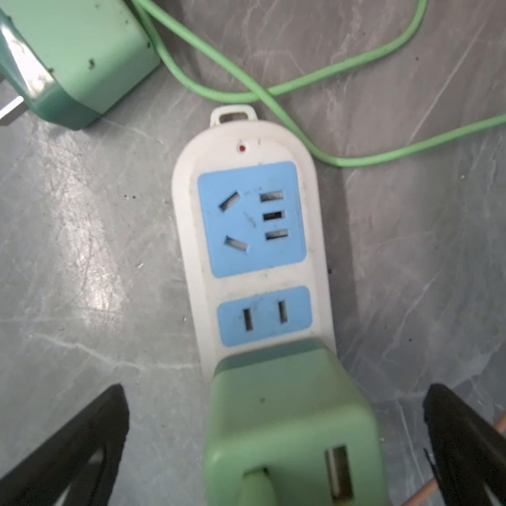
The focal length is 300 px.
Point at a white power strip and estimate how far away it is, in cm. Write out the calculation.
Position in the image: (245, 191)
Edge pixels: (231, 105), (270, 345)
Size in pixels = √((270 - 231)² + (345 - 105)²) = 243 px
Physical size ≈ 9.1 cm
Depth = focal length × physical size / size in pixels = 300 × 9.1 / 243 = 11.2 cm
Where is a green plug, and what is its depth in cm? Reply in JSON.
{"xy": [56, 29], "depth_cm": 9.7}
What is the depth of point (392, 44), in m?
0.129
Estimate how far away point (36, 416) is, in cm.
13.9
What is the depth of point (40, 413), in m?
0.139
